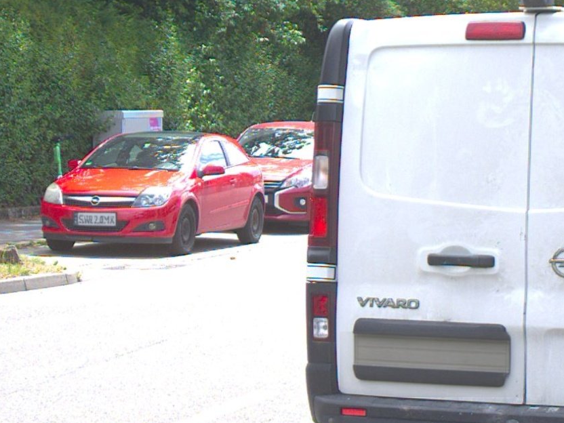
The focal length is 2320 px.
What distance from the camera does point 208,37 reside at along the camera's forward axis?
40.4 metres

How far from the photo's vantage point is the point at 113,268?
82.0ft

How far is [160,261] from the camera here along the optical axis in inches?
1025

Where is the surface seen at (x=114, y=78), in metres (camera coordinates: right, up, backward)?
(-2.56, 2.01, -35.34)

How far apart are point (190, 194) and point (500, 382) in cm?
1791

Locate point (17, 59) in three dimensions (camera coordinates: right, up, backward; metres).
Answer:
(-3.66, 2.09, -32.03)

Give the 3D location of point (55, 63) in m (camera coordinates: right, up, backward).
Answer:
(-3.26, 2.12, -33.32)

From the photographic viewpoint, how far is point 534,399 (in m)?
8.75

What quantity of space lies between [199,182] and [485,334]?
18147 millimetres

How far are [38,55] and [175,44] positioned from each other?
6700mm

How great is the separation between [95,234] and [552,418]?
18.1 meters

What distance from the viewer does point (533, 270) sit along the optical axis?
8705mm

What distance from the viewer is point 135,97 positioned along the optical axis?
116ft

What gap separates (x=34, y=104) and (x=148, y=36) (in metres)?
6.19

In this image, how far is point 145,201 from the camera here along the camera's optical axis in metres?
26.1

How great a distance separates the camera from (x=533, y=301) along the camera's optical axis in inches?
344

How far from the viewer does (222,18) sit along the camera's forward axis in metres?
40.6

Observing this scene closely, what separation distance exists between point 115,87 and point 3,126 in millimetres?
3827
